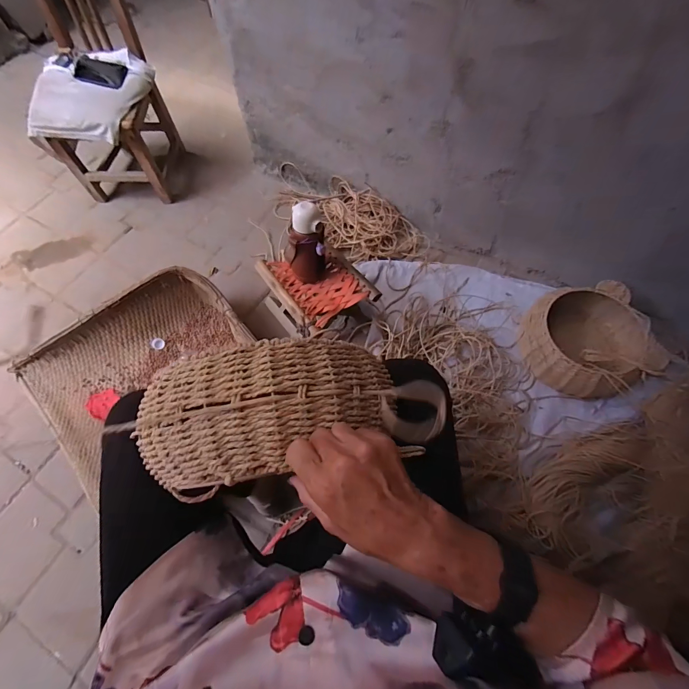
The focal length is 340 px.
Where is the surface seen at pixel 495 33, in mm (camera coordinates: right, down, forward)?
(317, -654, 724)

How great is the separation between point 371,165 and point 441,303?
0.517 meters

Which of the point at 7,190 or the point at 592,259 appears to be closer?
the point at 592,259

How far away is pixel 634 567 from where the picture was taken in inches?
30.02

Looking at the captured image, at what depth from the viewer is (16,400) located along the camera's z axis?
3.178ft

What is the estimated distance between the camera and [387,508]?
0.862 feet

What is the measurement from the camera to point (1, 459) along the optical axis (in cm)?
92.8

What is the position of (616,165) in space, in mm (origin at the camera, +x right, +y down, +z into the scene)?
(697, -458, 880)

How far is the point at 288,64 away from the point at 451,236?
2.416 feet

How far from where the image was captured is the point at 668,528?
74.7 cm

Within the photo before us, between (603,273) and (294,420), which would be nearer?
(294,420)

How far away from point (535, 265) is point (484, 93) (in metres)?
0.578

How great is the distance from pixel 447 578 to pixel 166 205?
1494 mm

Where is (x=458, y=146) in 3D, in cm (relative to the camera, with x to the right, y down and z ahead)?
(31.7, -55.2, 95.8)

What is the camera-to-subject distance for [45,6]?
42.63 inches

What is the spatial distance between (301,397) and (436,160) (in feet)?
3.199

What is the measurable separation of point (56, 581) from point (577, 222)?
164.6 centimetres

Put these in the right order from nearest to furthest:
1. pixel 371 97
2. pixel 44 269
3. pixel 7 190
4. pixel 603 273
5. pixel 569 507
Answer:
1. pixel 569 507
2. pixel 371 97
3. pixel 603 273
4. pixel 44 269
5. pixel 7 190

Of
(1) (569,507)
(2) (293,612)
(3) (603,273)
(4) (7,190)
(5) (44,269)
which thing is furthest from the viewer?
(4) (7,190)

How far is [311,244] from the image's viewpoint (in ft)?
2.739

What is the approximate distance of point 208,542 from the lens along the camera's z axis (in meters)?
0.402

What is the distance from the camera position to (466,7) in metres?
0.711

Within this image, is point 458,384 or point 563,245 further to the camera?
point 563,245
